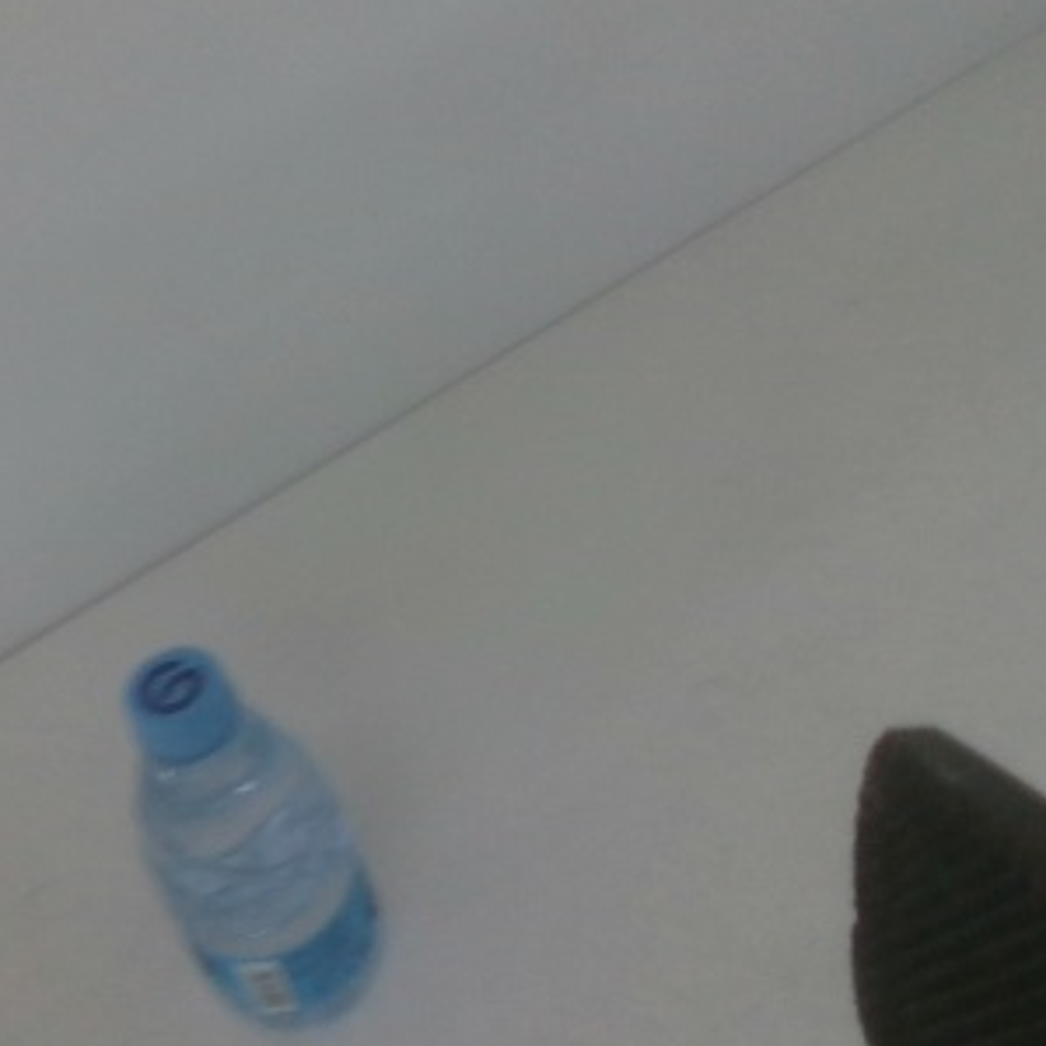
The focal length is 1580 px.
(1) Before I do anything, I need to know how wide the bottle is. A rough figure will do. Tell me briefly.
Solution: 62 millimeters
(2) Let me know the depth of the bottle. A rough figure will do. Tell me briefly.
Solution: That's 486 millimeters.
